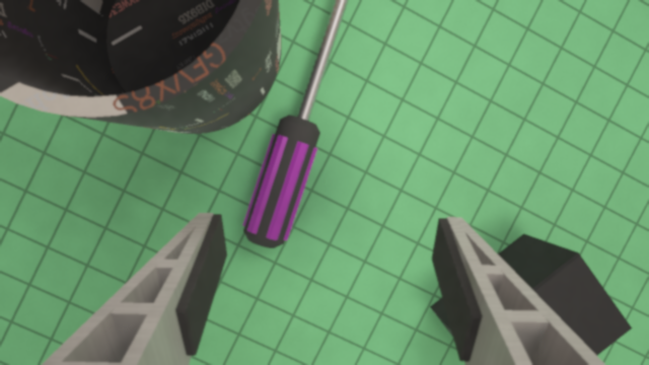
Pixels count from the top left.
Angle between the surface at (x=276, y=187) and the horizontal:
7°
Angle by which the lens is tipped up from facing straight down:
6°
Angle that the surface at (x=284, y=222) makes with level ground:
52°
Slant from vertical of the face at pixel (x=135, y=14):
90°
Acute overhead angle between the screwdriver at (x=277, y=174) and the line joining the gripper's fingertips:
72°
